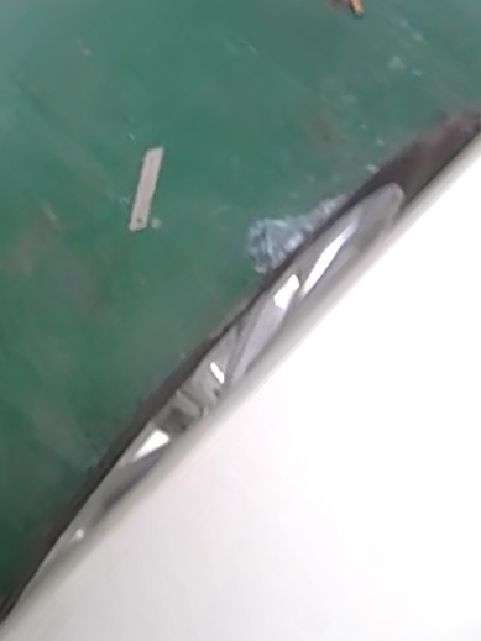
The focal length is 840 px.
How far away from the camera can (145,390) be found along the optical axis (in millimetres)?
941

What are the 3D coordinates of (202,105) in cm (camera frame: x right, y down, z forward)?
(-4.5, -26.0, 99.3)

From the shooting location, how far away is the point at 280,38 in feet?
3.376

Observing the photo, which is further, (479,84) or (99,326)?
(479,84)

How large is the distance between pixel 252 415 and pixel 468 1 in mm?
659

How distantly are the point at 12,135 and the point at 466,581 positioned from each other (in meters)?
0.657

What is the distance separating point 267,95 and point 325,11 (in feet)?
0.485

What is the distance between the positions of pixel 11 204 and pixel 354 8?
0.506 meters

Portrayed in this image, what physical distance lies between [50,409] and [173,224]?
0.251 meters

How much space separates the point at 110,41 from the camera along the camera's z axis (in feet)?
3.227

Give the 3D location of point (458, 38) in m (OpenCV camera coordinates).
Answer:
(0.279, -0.361, 1.070)

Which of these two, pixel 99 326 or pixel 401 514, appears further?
pixel 99 326

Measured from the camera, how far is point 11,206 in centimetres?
95.3

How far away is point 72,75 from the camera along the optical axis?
3.210 ft

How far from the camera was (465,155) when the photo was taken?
19.83 inches

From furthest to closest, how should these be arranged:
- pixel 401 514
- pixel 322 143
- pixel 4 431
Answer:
pixel 322 143 → pixel 4 431 → pixel 401 514

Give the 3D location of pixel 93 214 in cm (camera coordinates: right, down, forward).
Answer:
(-17.2, -12.4, 96.5)

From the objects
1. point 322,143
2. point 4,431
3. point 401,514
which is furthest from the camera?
point 322,143

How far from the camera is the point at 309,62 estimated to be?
103.4 centimetres

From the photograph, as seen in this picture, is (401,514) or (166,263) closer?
(401,514)

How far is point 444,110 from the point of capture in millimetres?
1059

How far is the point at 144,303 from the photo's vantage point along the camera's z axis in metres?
0.958

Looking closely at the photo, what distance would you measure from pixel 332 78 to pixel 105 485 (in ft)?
1.862
